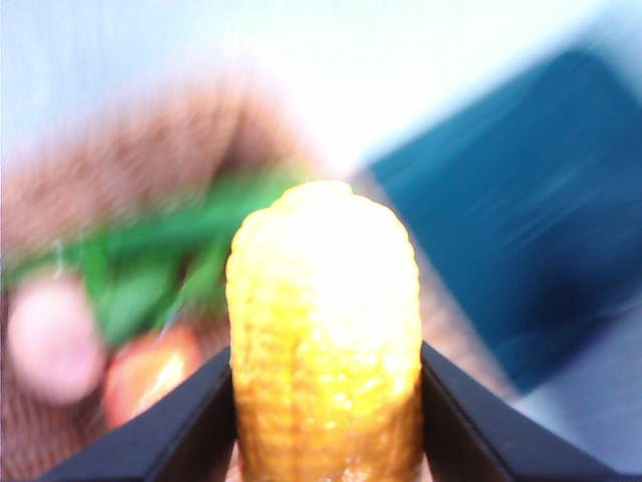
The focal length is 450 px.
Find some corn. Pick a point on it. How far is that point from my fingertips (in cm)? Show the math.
Where the fingertips would meet: at (332, 351), depth ≈ 12.3 cm
Corn: at (322, 290), depth ≈ 8.9 cm
Ahead = object depth - fingertip depth = 8.9 - 12.3 = -3.4 cm
Right of the fingertips ≈ -0.2 cm
Down from the fingertips ≈ -2.0 cm
Straight-line distance = √(ahead² + right² + down²) = √((-3.4)² + (-0.2)² + (-2.0)²) = 3.9 cm
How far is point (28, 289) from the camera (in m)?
0.221
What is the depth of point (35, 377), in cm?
21.3
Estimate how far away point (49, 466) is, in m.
0.209
